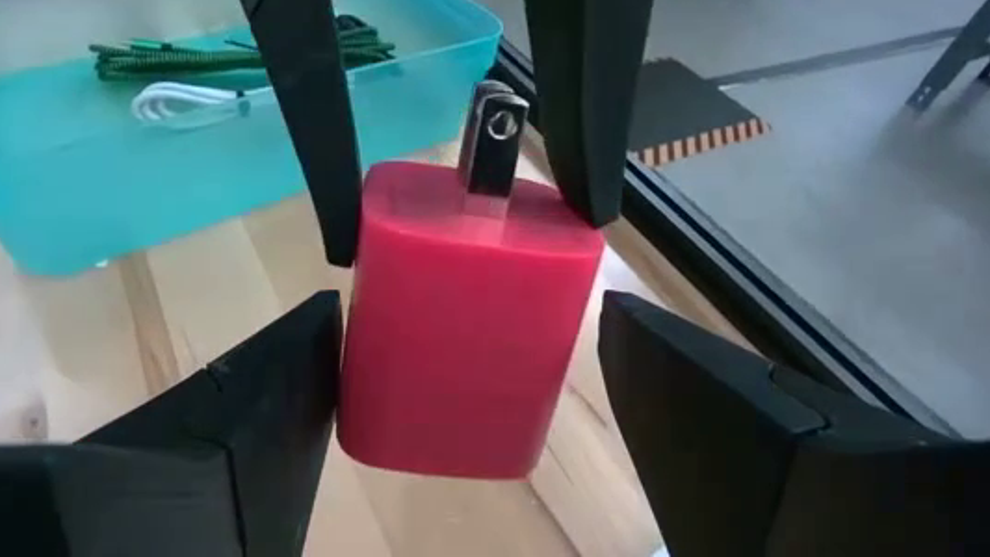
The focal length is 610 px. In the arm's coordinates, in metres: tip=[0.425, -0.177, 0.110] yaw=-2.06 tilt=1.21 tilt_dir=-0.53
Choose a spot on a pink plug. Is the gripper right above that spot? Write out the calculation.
Pink plug: at (476, 266)
Where the gripper would land: (482, 322)
Gap right in the image ≈ -0.005 m
Gap up in the image ≈ -0.013 m (measured in the arm's xy plane; from this camera angle, the point appears above the landing spot)
Image right, in the arm's axes = (cos(yaw), sin(yaw)) = (cos(-2.06), sin(-2.06)) = (-0.470, -0.883)
Image up, in the arm's axes = (-sin(yaw), cos(yaw)) = (0.883, -0.470)
Move = gap right * image right + gap up * image up = -0.005 * (-0.470, -0.883) + (-0.013) * (0.883, -0.470) = (-0.009, 0.011) m
Target = tip + move = (0.425, -0.177) + (-0.009, 0.011) = (0.416, -0.166) m
Distance to move = sqrt((-0.009)^2 + 0.011^2) = 0.014 m
Lined up (within 0.02 m)? 0.014 < 0.02, so yes
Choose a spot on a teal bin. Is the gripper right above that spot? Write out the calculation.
Teal bin: at (88, 184)
Where the gripper would land: (482, 322)
Gap right in the image ≈ -0.133 m
Gap up in the image ≈ 0.111 m
Image right, in the arm's axes = (cos(yaw), sin(yaw)) = (cos(-2.06), sin(-2.06)) = (-0.470, -0.883)
Image up, in the arm's axes = (-sin(yaw), cos(yaw)) = (0.883, -0.470)
Move = gap right * image right + gap up * image up = -0.133 * (-0.470, -0.883) + 0.111 * (0.883, -0.470) = (0.161, 0.065) m
Target = tip + move = (0.425, -0.177) + (0.161, 0.065) = (0.586, -0.112) m
Distance to move = sqrt(0.161^2 + 0.065^2) = 0.174 m
Lined up (within 0.02 m)? 0.174 >= 0.02, so no
